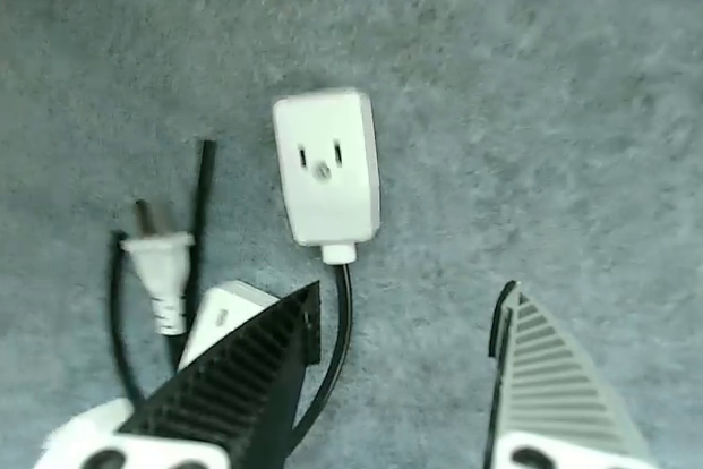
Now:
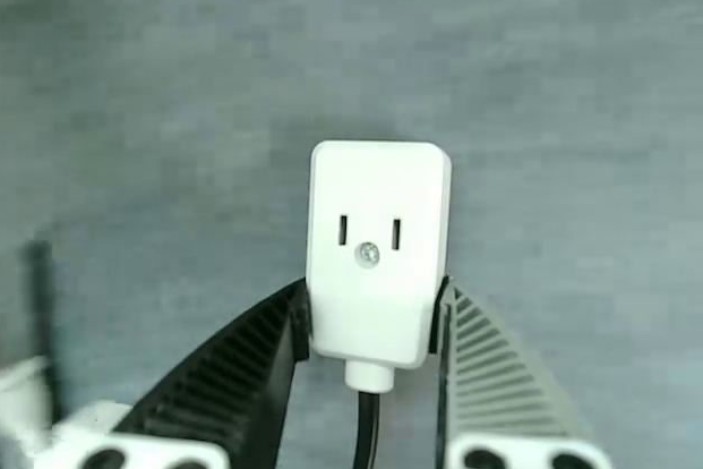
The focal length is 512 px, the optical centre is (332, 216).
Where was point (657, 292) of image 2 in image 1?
out of view
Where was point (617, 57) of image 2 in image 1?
out of view
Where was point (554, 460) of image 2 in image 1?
on the gripper
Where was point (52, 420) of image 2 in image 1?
[190, 291]
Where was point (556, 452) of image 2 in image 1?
on the gripper
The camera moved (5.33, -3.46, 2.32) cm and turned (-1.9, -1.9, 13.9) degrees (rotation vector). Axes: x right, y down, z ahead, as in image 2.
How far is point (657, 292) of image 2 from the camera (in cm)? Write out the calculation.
In image 1: out of view, so can't triangulate
Depth ≈ 12.0 cm
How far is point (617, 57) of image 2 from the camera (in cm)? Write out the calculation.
In image 1: out of view, so can't triangulate
Depth ≈ 11.2 cm
